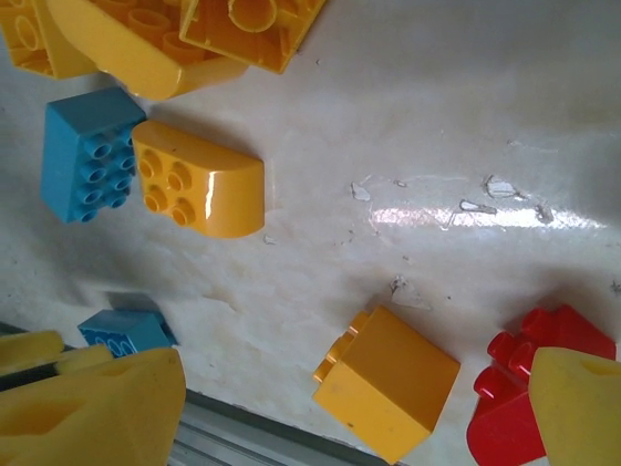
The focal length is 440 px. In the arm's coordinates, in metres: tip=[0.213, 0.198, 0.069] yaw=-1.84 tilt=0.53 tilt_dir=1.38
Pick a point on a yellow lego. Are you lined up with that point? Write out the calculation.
Yellow lego: at (384, 378)
Spot straight below the gripper: (454, 235)
Error right in the picture ≈ -0.010 m
Error up in the picture ≈ -0.046 m
Picture right, in the arm's axes = (cos(yaw), sin(yaw)) = (cos(-1.84), sin(-1.84)) = (-0.266, -0.964)
Picture up, in the arm's axes = (-sin(yaw), cos(yaw)) = (0.964, -0.266)
Move = error right · picture right + error up · picture up = -0.010 · (-0.266, -0.964) + (-0.046) · (0.964, -0.266) = (-0.042, 0.022) m
Goal = tip + move = (0.213, 0.198) + (-0.042, 0.022) = (0.171, 0.220) m
Distance to move = √((-0.042)² + 0.022²) = 0.047 m
Lined up (within 0.02 m)? 0.047 ≥ 0.02, so no
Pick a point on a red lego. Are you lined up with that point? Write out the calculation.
Red lego: at (503, 432)
Spot straight below the gripper: (454, 235)
Error right in the picture ≈ 0.030 m
Error up in the picture ≈ -0.041 m
Picture right, in the arm's axes = (cos(yaw), sin(yaw)) = (cos(-1.84), sin(-1.84)) = (-0.266, -0.964)
Picture up, in the arm's axes = (-sin(yaw), cos(yaw)) = (0.964, -0.266)
Move = error right · picture right + error up · picture up = 0.030 · (-0.266, -0.964) + (-0.041) · (0.964, -0.266) = (-0.048, -0.018) m
Goal = tip + move = (0.213, 0.198) + (-0.048, -0.018) = (0.165, 0.180) m
Distance to move = √((-0.048)² + (-0.018)²) = 0.051 m
Lined up (within 0.02 m)? 0.051 ≥ 0.02, so no
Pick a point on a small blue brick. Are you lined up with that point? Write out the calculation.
Small blue brick: at (90, 156)
Spot straight below the gripper: (454, 235)
Error right in the picture ≈ -0.150 m
Error up in the picture ≈ 0.007 m
Picture right, in the arm's axes = (cos(yaw), sin(yaw)) = (cos(-1.84), sin(-1.84)) = (-0.266, -0.964)
Picture up, in the arm's axes = (-sin(yaw), cos(yaw)) = (0.964, -0.266)
Move = error right · picture right + error up · picture up = -0.150 · (-0.266, -0.964) + 0.007 · (0.964, -0.266) = (0.047, 0.143) m
Goal = tip + move = (0.213, 0.198) + (0.047, 0.143) = (0.260, 0.341) m
Distance to move = √(0.047² + 0.143²) = 0.151 m
Lined up (within 0.02 m)? 0.151 ≥ 0.02, so no
